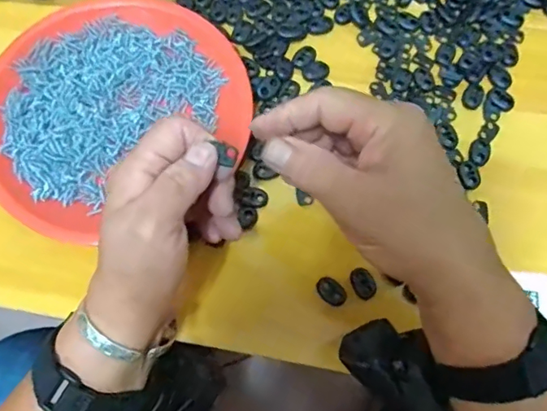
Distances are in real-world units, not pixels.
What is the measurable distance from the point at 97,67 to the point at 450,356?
12.57 inches

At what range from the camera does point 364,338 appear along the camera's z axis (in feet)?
0.900

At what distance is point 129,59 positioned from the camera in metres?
0.386

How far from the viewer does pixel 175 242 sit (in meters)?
0.243

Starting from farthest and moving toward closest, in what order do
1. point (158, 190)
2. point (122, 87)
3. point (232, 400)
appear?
point (232, 400) → point (122, 87) → point (158, 190)

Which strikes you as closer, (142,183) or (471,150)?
(142,183)

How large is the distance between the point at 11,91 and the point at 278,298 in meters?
0.249

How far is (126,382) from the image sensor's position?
268 mm

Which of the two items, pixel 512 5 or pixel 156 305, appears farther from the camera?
pixel 512 5

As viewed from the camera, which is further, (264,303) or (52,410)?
(264,303)

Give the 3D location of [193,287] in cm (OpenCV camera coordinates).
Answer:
(-5.6, 5.7, 34.1)

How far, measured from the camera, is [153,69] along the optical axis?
386mm

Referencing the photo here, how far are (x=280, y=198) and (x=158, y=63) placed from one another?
0.144 meters

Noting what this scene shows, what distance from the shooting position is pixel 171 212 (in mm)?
245

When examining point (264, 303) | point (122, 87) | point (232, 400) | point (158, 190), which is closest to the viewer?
point (158, 190)

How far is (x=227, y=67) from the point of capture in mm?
374

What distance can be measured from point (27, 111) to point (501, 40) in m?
0.376

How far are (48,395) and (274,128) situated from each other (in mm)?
184

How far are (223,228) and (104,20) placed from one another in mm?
208

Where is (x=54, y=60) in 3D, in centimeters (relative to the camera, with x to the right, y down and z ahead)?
(-16.9, -11.1, 37.9)

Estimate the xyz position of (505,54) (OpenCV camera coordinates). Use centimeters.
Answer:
(18.0, -11.7, 39.2)

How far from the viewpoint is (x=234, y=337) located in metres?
0.336

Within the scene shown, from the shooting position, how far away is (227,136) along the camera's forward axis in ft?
1.216
